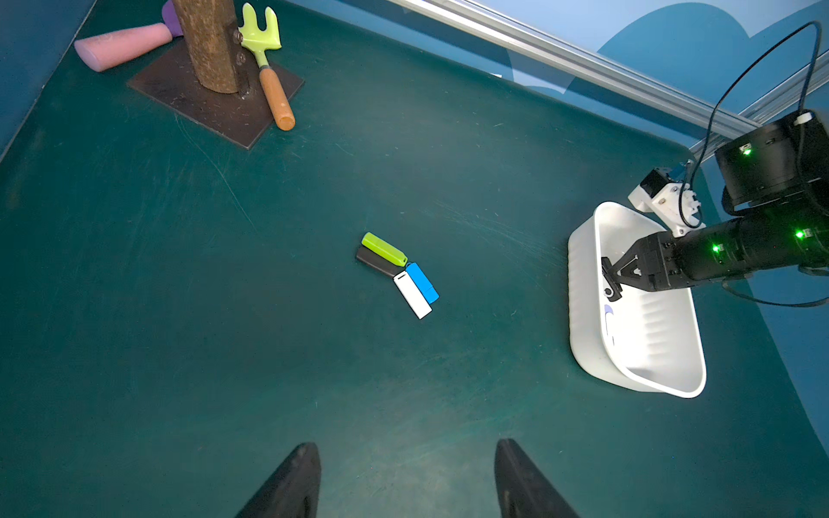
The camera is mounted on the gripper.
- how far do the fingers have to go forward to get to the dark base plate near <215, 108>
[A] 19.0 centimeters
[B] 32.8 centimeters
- B
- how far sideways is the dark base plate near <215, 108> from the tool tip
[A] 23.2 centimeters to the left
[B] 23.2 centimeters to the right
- A
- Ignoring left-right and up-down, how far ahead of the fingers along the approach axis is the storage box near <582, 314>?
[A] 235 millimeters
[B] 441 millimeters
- A
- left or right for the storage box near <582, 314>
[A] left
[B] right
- B
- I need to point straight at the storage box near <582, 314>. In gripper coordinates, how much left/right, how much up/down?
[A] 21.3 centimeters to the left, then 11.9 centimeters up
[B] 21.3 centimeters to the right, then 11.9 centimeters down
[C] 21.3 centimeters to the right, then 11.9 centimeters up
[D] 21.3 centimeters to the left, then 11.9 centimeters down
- B
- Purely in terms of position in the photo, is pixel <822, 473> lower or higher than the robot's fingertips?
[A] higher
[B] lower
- B
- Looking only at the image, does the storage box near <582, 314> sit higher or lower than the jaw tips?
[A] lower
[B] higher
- B
